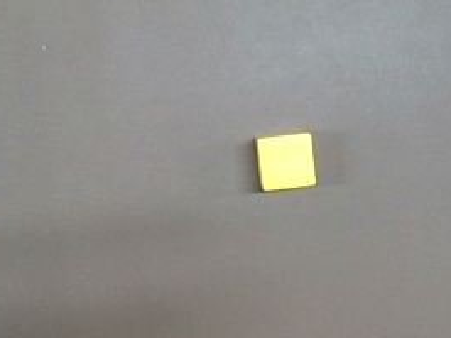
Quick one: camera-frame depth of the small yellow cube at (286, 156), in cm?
approximately 63.2 centimeters
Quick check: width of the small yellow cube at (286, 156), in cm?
approximately 5.2 centimeters
